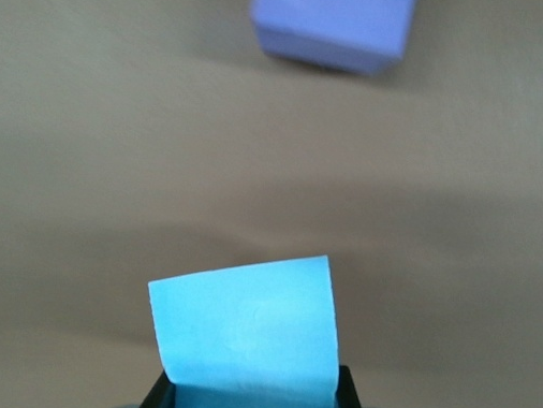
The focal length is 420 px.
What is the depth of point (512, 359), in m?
0.269
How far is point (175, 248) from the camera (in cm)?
24.4
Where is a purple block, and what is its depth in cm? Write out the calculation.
Location: (346, 23)
Edge pixels: (254, 24), (410, 24)
Apparent span = 410 - 254 = 156 px
Physical span ≈ 6.2 cm
Distance from the camera = focal length · physical span / apparent span = 420 · 6.2 / 156 = 16.7 cm
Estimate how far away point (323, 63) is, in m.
0.205
